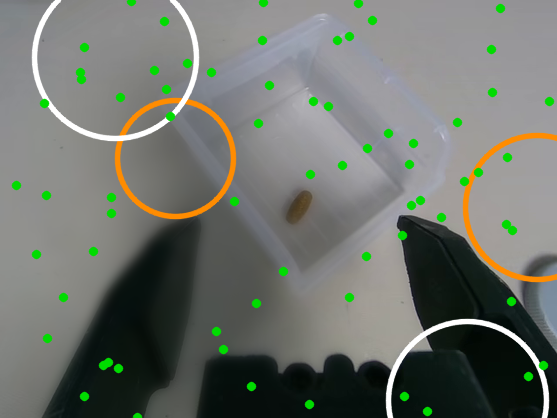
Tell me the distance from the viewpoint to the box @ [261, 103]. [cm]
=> 21.0 centimeters
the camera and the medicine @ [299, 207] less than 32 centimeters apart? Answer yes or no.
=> yes
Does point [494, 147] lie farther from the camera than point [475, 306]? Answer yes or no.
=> yes
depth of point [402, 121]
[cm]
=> 20.1 centimeters
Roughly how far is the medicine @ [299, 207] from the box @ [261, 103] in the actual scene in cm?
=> 7.2 centimeters
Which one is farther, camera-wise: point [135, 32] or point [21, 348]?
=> point [135, 32]
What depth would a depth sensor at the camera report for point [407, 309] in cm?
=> 17.0 centimeters
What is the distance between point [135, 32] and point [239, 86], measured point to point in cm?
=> 8.9 centimeters
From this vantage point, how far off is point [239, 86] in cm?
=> 20.1 centimeters
